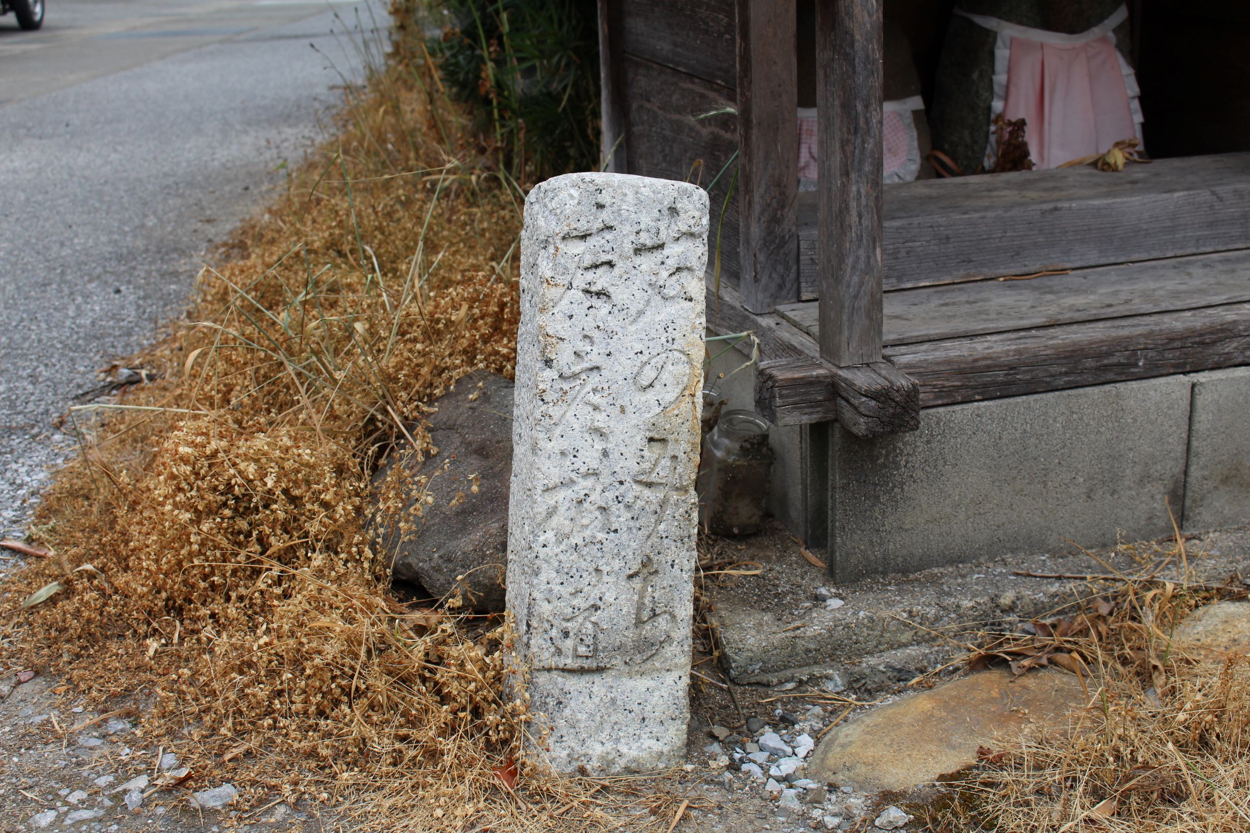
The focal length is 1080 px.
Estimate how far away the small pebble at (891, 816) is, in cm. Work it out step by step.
Opposite edges: (876, 818), (912, 818)
Actual size: about 7.2 cm
Size in pixels = 912 - 876 = 36 px
Depth = focal length * actual size / size in pixels = 1080 * 7.2 / 36 = 216.0 cm
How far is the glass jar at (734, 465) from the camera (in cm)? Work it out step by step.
Opposite edges: (744, 409), (726, 535)
Actual size: about 34.4 cm
Size in pixels = sqrt((744 - 726)^2 + (535 - 409)^2) = 127 px
Depth = focal length * actual size / size in pixels = 1080 * 34.4 / 127 = 292.5 cm
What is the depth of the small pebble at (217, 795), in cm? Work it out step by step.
Opposite edges: (193, 803), (236, 789)
Actual size: about 9.5 cm
Size in pixels = sqrt((236 - 193)^2 + (803 - 789)^2) = 45 px
Depth = focal length * actual size / size in pixels = 1080 * 9.5 / 45 = 228.0 cm
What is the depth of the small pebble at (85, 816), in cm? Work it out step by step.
Opposite edges: (63, 821), (104, 811)
Actual size: about 8.5 cm
Size in pixels = sqrt((104 - 63)^2 + (821 - 811)^2) = 42 px
Depth = focal length * actual size / size in pixels = 1080 * 8.5 / 42 = 218.6 cm
